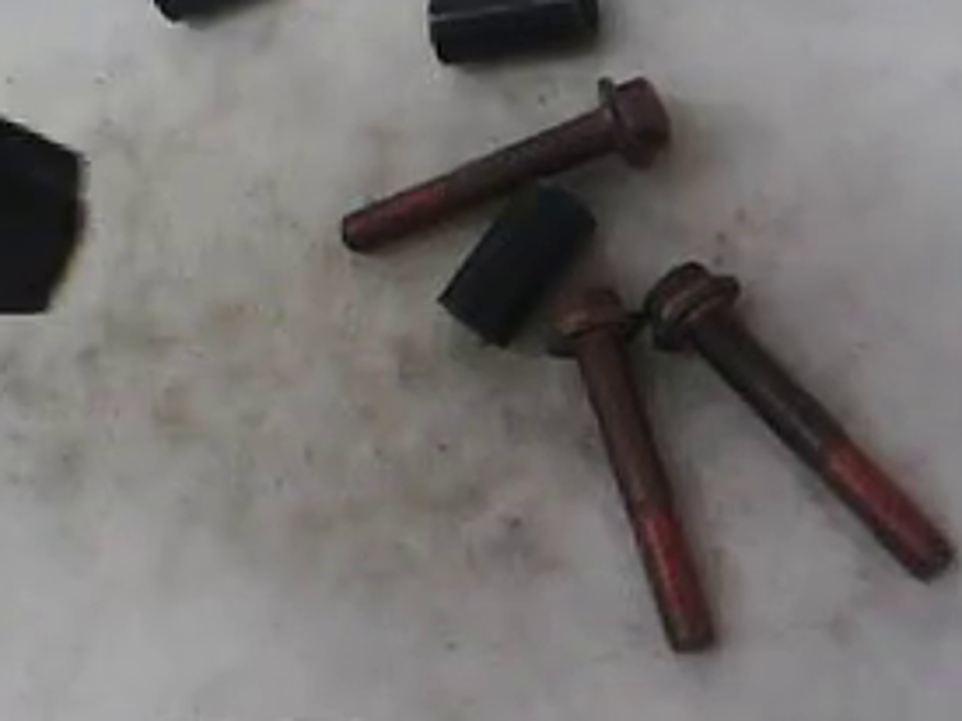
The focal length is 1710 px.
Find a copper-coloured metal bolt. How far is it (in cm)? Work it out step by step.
Location: (690, 309)
Opposite edges: (663, 282), (949, 540)
Size in the image = √((949 − 663)² + (540 − 282)²) = 385 px
Physical size ≈ 7.1 cm
Distance = focal length × physical size ÷ size in the image = 1710 × 7.1 ÷ 385 = 31.5 cm
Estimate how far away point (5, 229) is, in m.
0.232
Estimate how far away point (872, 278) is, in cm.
33.8
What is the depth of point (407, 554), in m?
0.364
